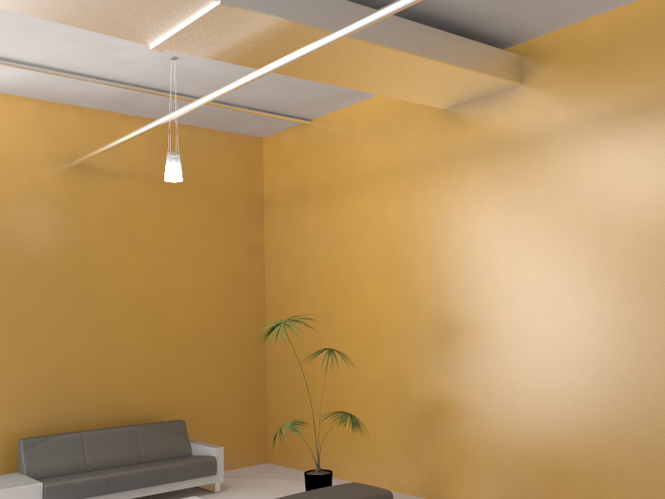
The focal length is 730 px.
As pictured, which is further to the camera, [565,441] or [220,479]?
[220,479]

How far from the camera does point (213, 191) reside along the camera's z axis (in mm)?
9772

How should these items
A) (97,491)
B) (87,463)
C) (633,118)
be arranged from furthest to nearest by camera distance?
(87,463), (97,491), (633,118)

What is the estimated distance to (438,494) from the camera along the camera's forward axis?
7582 mm

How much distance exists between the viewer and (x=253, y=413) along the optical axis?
9857 mm

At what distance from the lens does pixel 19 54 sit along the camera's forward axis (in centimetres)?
702

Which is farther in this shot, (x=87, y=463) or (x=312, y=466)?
(x=312, y=466)

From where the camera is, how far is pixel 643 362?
5.95 meters

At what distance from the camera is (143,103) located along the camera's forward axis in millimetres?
8648

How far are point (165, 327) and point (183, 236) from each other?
1.19m

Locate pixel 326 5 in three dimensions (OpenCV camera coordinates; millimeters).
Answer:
(-46, -1826, 5456)

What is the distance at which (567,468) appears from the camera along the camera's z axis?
645 centimetres

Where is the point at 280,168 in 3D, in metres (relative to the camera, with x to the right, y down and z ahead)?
(-0.70, -1.11, 10.00)

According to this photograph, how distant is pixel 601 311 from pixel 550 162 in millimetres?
1435

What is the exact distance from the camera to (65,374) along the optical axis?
327 inches

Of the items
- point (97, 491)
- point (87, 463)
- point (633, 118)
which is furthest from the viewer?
point (87, 463)

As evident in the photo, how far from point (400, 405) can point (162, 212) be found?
383 centimetres

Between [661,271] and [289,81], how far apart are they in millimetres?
4272

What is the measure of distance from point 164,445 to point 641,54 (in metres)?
6.45

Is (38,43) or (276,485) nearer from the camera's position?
(38,43)

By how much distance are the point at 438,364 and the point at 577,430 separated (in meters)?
1.68

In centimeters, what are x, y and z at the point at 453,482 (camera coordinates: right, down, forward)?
(123, 236, 744)

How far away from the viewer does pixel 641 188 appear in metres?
6.02
